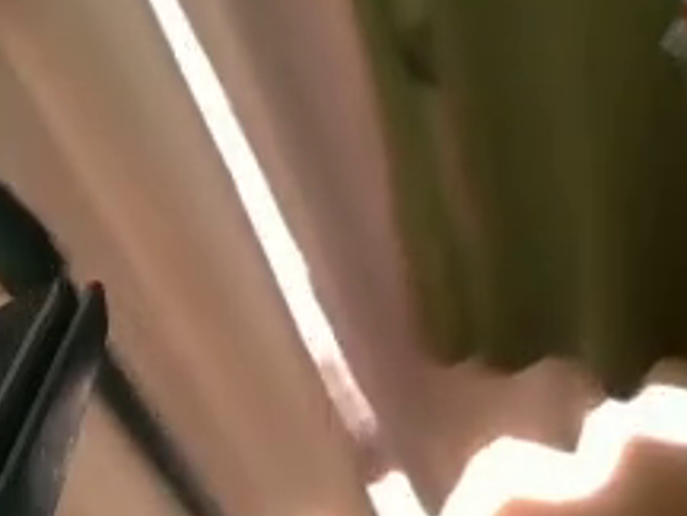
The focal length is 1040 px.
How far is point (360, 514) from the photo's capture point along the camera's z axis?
43.36 inches

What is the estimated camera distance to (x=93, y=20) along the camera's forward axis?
0.661 m

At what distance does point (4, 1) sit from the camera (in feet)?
2.104

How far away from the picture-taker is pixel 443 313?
0.904 metres

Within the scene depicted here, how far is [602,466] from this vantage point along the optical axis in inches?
46.53
